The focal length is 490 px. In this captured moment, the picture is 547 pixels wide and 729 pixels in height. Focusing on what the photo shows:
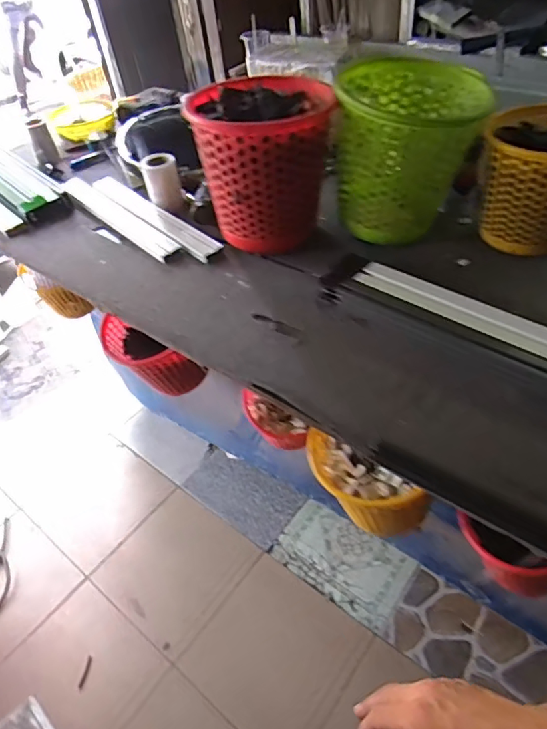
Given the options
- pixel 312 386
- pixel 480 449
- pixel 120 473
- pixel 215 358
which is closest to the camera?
pixel 480 449

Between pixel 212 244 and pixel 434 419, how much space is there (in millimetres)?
567

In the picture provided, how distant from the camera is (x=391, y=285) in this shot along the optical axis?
31.87 inches

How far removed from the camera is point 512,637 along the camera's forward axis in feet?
4.645

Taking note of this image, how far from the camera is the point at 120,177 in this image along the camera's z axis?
1.299m

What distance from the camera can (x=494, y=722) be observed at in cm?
38.9

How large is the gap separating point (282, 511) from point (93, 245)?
1.196 meters

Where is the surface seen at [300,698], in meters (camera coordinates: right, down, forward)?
(0.077, 0.951, 1.395)

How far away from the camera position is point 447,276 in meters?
0.921

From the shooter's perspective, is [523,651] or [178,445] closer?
[523,651]

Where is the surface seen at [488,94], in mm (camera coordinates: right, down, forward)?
(371, -466, 844)

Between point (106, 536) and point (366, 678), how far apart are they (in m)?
1.043

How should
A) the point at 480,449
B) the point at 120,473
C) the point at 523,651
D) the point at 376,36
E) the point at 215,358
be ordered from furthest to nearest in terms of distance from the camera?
the point at 376,36 → the point at 120,473 → the point at 523,651 → the point at 215,358 → the point at 480,449

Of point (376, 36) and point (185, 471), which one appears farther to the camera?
point (376, 36)

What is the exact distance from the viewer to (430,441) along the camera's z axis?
24.75 inches

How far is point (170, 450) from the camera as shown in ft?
6.887

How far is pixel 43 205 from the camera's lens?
118.3 cm

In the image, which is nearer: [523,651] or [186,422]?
[523,651]

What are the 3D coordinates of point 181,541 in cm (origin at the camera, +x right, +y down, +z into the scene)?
(-33.8, 65.1, 179.6)

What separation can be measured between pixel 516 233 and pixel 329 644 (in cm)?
127.6

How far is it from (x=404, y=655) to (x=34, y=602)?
4.095 ft

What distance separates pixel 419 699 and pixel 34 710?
88.4 centimetres

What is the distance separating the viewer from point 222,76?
2.261 metres
